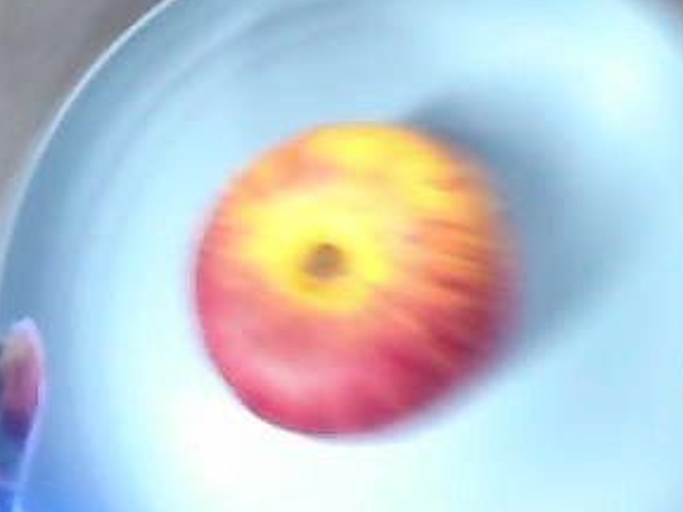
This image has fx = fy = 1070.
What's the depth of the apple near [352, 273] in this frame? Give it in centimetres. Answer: approx. 21.0 centimetres
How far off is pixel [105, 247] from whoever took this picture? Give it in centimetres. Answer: approx. 28.6 centimetres
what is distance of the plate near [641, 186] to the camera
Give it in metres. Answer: approx. 0.262 metres
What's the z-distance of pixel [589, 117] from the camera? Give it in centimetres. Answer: approx. 26.5 centimetres
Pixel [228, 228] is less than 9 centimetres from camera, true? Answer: nope
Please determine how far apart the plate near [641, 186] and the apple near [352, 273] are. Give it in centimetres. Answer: approx. 9.1 centimetres
